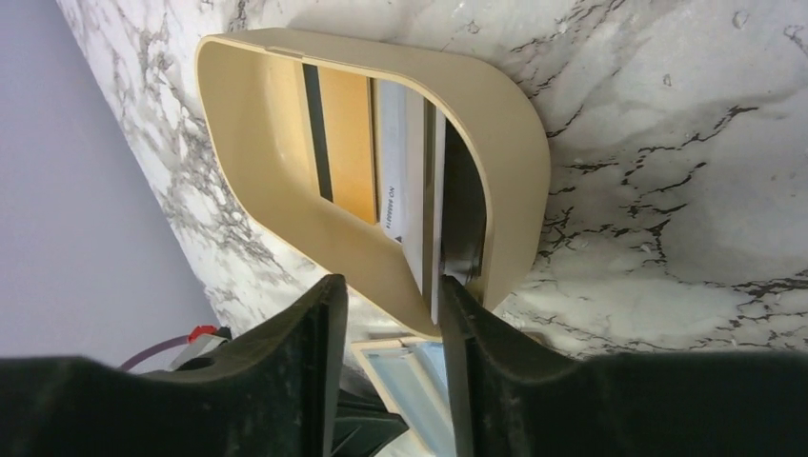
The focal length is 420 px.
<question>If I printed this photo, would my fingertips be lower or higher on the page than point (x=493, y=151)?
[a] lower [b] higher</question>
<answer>[a]</answer>
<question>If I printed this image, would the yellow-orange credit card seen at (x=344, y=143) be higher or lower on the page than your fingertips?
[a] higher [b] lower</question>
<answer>[a]</answer>
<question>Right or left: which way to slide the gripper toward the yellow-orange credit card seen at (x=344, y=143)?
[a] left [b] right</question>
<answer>[a]</answer>
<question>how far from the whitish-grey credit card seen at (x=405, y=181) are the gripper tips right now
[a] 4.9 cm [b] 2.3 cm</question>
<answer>[a]</answer>
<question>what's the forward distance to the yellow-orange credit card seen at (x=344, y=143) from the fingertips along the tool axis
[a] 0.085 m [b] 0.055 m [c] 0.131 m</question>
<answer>[a]</answer>
